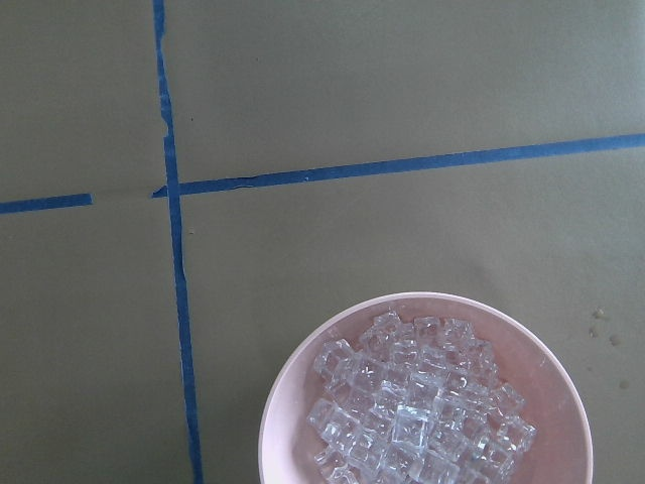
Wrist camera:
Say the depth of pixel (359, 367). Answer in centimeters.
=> Pixel (359, 367) appears at a camera distance of 34.5 cm.
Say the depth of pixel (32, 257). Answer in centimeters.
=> Pixel (32, 257) appears at a camera distance of 40.3 cm.
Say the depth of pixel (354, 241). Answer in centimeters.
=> Pixel (354, 241) appears at a camera distance of 38.6 cm.
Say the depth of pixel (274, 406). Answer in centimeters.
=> Pixel (274, 406) appears at a camera distance of 29.7 cm.
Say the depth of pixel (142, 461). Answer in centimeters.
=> Pixel (142, 461) appears at a camera distance of 39.5 cm.
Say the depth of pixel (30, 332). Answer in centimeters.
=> Pixel (30, 332) appears at a camera distance of 40.3 cm.
